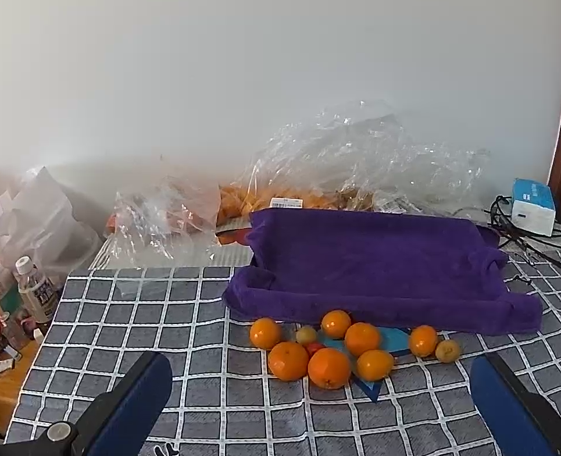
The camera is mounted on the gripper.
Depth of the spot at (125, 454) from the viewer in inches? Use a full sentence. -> From the lens, the spot at (125, 454) is about 3 inches away.
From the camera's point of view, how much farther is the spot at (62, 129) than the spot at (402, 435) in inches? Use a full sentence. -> The distance from the camera to the spot at (62, 129) exceeds that to the spot at (402, 435) by 14 inches.
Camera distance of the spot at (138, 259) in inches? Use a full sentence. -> The image puts the spot at (138, 259) at a depth of 19 inches.
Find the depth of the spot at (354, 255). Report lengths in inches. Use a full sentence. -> Relative to the camera, the spot at (354, 255) sits at a depth of 20 inches.
